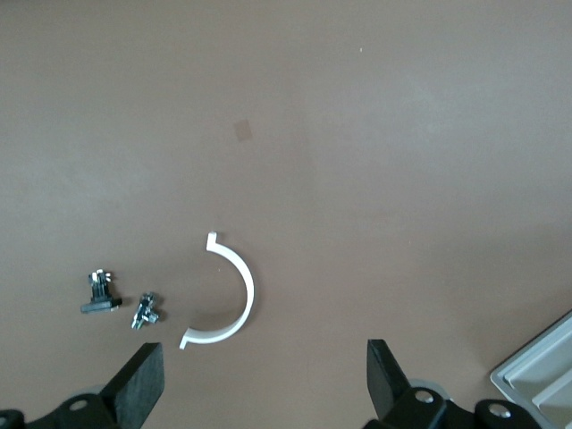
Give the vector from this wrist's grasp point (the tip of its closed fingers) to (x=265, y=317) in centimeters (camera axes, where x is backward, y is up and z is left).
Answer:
(-40.1, -10.0, 2.7)

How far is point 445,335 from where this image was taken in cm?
56.2

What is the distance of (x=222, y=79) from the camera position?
525 mm

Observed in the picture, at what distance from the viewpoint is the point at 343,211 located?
0.543 m

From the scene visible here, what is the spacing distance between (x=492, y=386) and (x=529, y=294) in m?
0.166

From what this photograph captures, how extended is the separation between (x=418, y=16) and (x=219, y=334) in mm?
577

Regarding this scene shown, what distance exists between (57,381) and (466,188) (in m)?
0.747

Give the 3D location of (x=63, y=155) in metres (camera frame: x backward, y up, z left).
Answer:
(-0.543, 0.099, 0.357)

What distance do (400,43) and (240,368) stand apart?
572 mm

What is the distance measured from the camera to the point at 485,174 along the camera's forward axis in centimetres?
53.1

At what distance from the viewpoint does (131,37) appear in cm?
52.1

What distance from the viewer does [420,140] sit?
528 millimetres

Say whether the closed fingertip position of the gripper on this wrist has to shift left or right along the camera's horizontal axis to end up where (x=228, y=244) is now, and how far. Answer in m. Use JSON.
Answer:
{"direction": "left", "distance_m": 0.086}

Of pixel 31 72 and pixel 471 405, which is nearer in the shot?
pixel 31 72

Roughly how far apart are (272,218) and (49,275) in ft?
1.246

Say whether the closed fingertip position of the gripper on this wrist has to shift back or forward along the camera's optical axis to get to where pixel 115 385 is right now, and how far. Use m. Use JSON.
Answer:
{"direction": "back", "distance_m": 0.048}

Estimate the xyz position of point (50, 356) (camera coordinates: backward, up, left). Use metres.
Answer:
(-0.581, -0.233, 0.403)

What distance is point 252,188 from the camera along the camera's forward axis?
0.542m

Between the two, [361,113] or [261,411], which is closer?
[361,113]

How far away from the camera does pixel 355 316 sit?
1.843 ft

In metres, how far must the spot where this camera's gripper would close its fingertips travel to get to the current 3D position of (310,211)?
0.390

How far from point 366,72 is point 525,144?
0.266 metres

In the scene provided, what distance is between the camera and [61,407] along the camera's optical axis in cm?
10.3

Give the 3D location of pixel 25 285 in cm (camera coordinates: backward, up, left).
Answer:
(-56.8, -11.1, 43.6)
